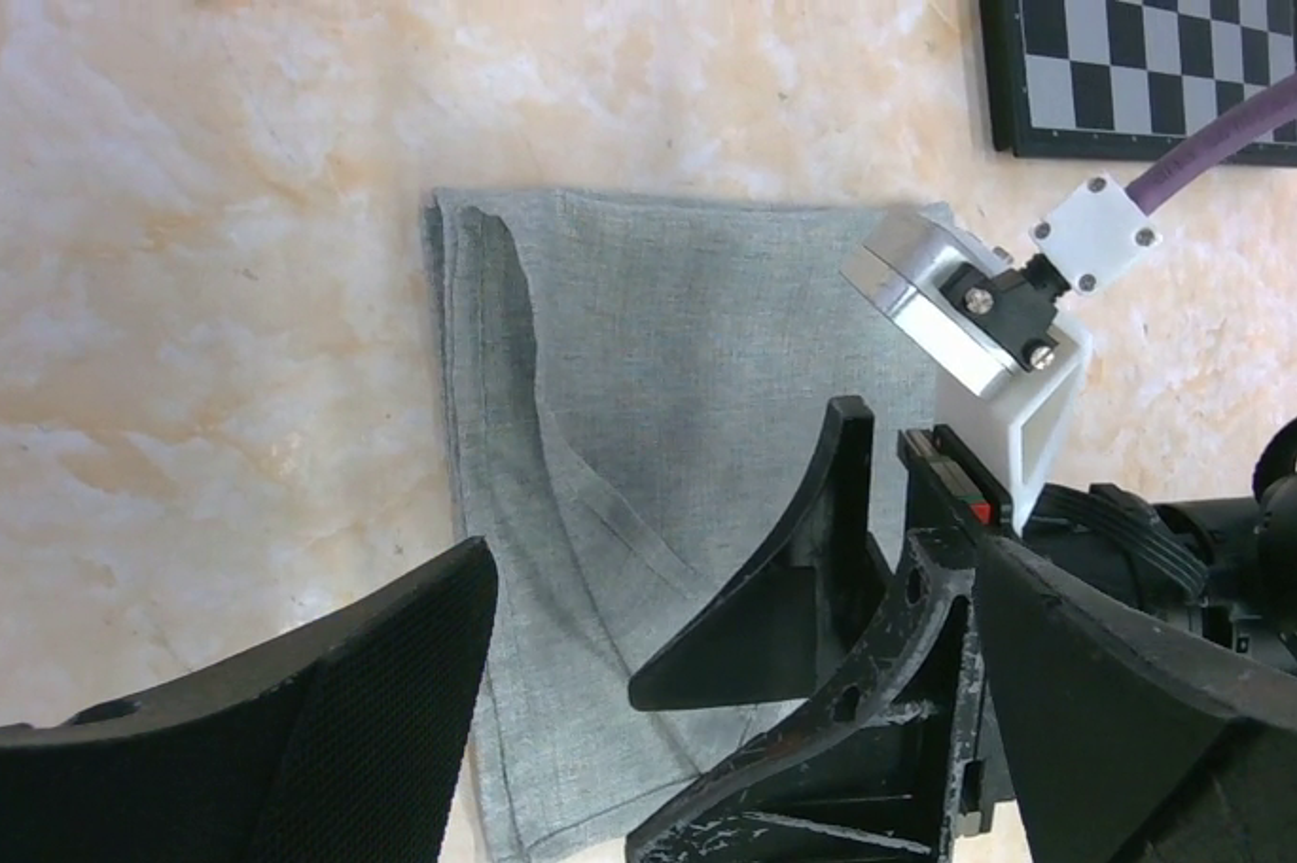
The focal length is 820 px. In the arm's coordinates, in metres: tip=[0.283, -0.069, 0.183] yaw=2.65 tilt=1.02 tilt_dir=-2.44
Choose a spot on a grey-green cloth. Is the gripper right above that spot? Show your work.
Grey-green cloth: at (657, 330)
Where the gripper would land: (492, 525)
Offset right in the picture ≈ 0.063 m
Offset up in the picture ≈ 0.077 m
Picture right, in the arm's axes = (cos(yaw), sin(yaw)) = (cos(2.65), sin(2.65)) = (-0.882, 0.472)
Picture up, in the arm's axes = (-sin(yaw), cos(yaw)) = (-0.472, -0.882)
Move = offset right × picture right + offset up × picture up = 0.063 × (-0.882, 0.472) + 0.077 × (-0.472, -0.882) = (-0.092, -0.038) m
Goal = tip + move = (0.283, -0.069) + (-0.092, -0.038) = (0.191, -0.107) m
Distance to move = √((-0.092)² + (-0.038)²) = 0.100 m
Lined up (within 0.02 m)? 0.100 ≥ 0.02, so no
